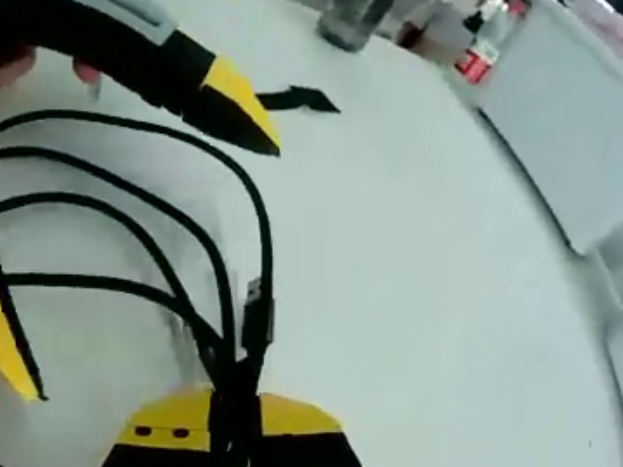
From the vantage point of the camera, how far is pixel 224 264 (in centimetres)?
16.6

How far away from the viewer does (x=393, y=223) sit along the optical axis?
0.257 metres

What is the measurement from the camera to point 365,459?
0.147 metres

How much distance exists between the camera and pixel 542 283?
1.193 feet

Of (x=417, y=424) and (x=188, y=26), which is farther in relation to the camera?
(x=188, y=26)

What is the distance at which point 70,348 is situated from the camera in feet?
0.355

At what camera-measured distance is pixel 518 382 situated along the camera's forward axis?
0.787 ft

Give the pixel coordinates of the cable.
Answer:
(103, 282)

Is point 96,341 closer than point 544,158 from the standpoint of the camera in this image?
Yes

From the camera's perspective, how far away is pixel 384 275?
0.727 ft

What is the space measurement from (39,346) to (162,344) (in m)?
0.049

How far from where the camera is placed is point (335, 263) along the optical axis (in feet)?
0.674

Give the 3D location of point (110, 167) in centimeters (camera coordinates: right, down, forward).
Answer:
(-9.9, -3.3, 16.0)

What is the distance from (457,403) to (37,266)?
0.762ft

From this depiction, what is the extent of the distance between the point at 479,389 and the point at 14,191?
0.948 ft

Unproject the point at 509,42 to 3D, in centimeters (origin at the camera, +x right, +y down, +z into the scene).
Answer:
(38.7, -34.0, 54.7)

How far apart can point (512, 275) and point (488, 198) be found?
10.7cm

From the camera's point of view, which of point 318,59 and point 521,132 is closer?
point 318,59
